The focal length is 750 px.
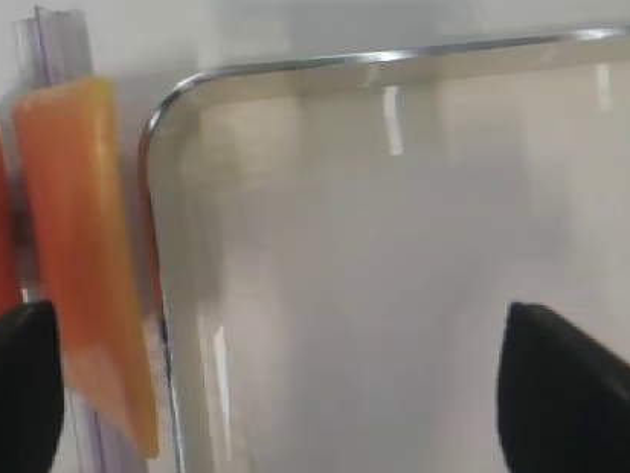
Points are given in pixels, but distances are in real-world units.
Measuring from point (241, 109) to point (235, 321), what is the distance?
72 mm

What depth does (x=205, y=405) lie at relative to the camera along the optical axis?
258 mm

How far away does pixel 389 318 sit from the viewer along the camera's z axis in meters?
0.263

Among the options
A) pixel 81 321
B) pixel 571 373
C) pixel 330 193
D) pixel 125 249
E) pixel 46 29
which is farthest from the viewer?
pixel 330 193

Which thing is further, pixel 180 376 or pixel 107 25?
pixel 180 376

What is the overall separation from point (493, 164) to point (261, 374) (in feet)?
0.349

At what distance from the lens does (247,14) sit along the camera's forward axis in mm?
234

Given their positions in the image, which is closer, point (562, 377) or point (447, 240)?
point (562, 377)

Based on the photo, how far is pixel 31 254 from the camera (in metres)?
0.229

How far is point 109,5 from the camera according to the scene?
22.8cm

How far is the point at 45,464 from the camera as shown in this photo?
0.384ft

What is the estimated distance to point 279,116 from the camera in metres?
0.245

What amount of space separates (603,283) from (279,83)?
0.131m

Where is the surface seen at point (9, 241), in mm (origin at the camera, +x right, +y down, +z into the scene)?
(-90, 2, 218)

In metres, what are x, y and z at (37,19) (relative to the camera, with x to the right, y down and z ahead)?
(-0.087, -0.068, 0.225)

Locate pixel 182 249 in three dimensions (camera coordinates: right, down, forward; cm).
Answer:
(-4.4, 0.4, 24.8)

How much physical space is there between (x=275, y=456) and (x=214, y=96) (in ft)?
0.410

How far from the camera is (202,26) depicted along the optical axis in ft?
0.763

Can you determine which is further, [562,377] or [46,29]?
[46,29]

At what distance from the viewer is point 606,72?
0.839 ft

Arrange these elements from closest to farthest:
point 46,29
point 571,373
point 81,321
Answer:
point 571,373, point 81,321, point 46,29

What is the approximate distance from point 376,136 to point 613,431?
6.71 inches

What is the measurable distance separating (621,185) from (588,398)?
18.6 cm
